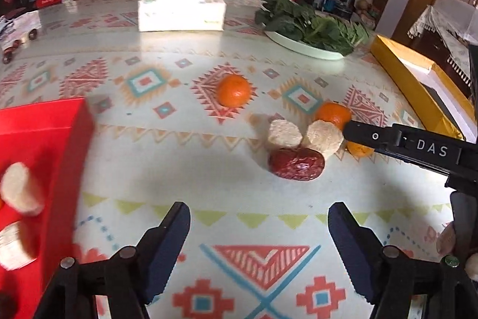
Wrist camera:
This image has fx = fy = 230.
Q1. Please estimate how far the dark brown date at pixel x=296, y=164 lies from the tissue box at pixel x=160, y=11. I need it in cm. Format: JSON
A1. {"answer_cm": 30.2}

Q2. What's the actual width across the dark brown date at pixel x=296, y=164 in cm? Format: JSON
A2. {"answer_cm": 2.5}

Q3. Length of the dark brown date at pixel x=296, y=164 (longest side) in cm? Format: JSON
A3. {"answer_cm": 4.4}

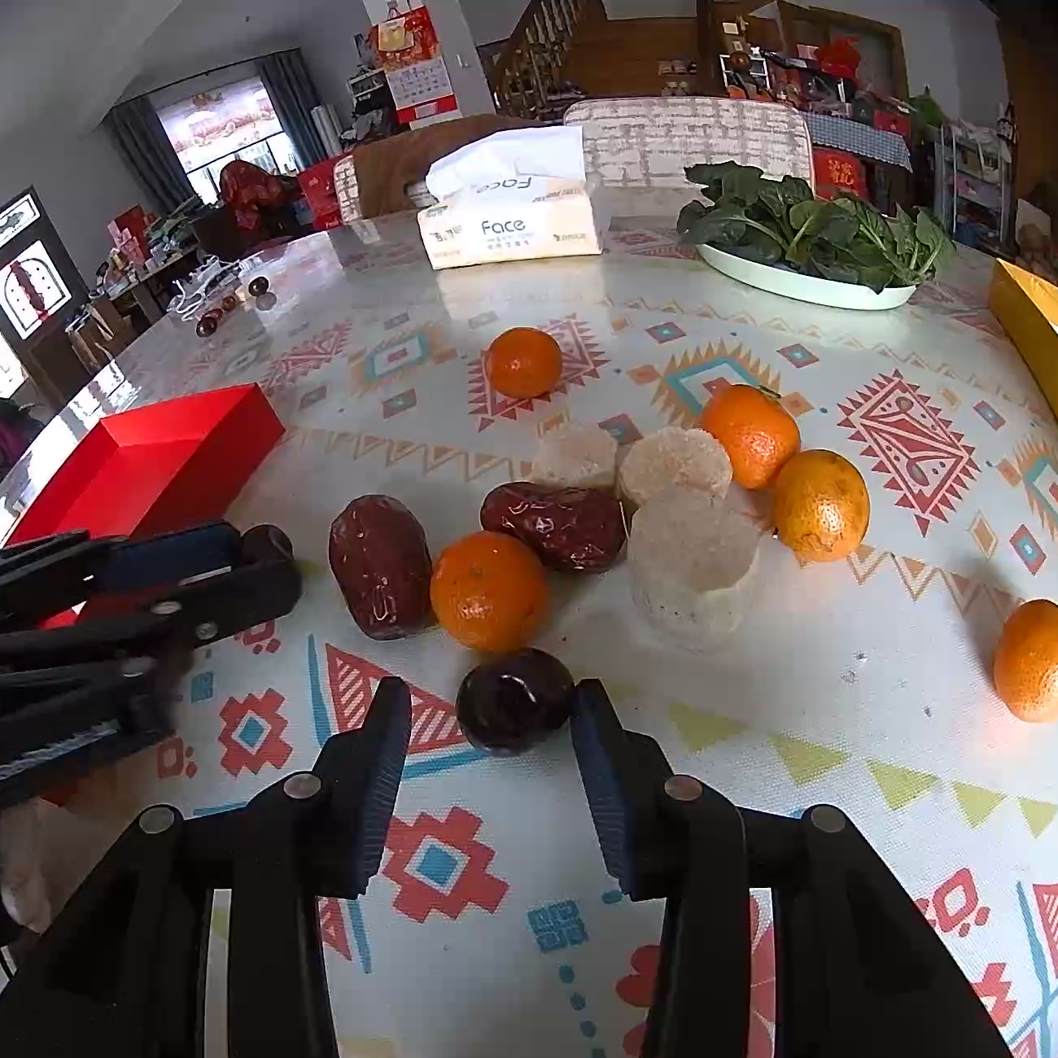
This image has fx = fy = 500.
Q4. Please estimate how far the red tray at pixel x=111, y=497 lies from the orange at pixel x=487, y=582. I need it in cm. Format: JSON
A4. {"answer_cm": 32.0}

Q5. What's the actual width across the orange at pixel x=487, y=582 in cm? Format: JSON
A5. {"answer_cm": 3.1}

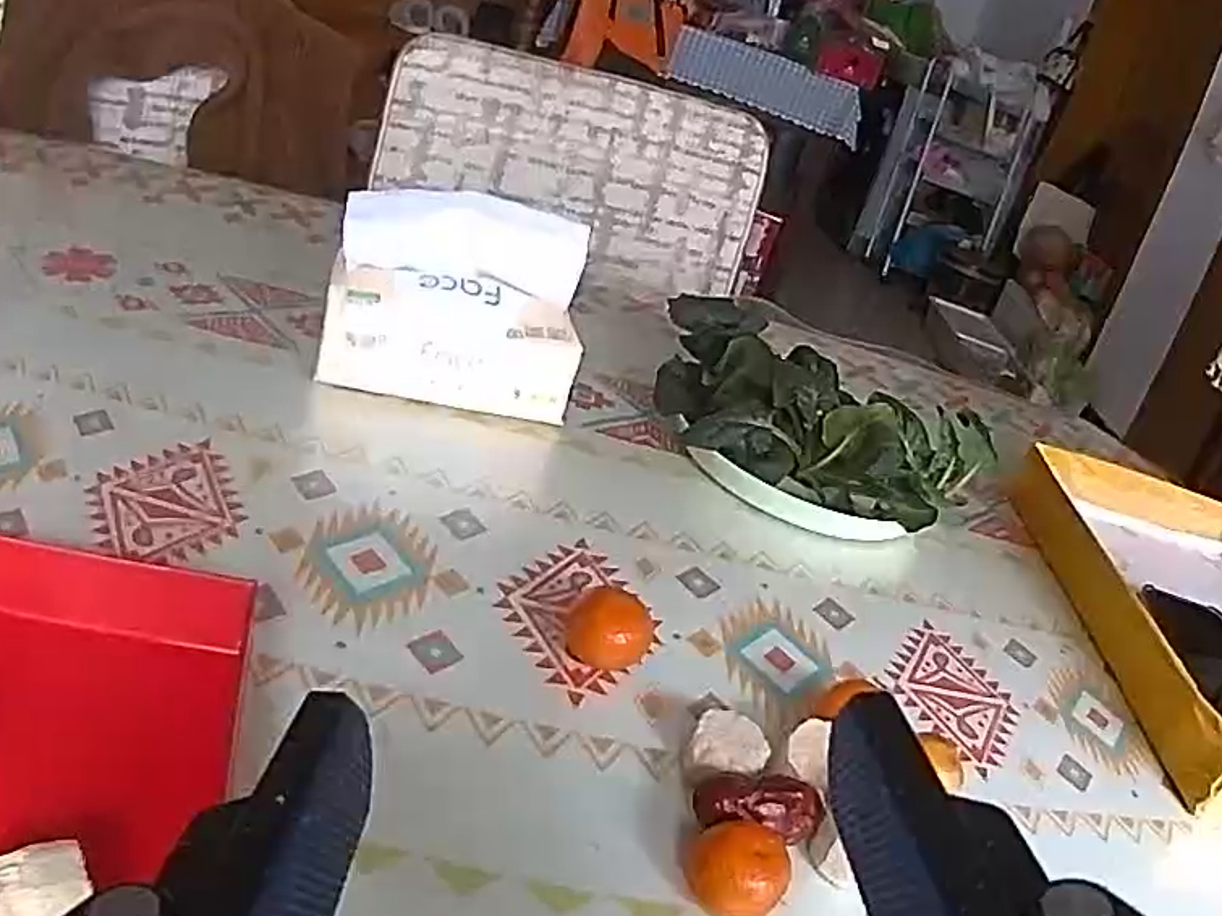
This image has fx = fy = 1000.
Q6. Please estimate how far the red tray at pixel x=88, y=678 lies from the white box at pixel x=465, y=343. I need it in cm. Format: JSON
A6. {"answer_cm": 27.2}

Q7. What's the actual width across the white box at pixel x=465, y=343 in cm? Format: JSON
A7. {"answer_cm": 6.9}

